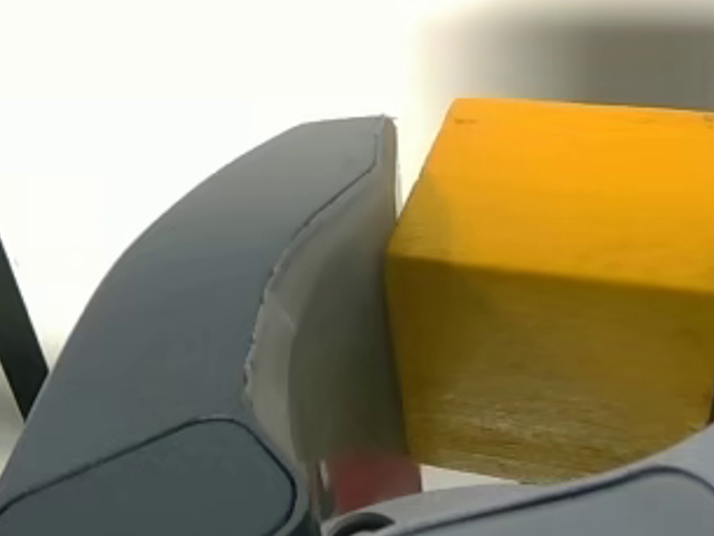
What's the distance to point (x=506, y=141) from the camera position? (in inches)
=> 5 in
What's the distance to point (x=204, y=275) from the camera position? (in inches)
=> 4 in
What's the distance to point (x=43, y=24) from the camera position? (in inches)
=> 10 in
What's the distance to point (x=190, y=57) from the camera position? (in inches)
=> 10 in
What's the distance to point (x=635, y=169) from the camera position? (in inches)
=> 4 in
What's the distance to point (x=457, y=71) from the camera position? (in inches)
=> 9 in
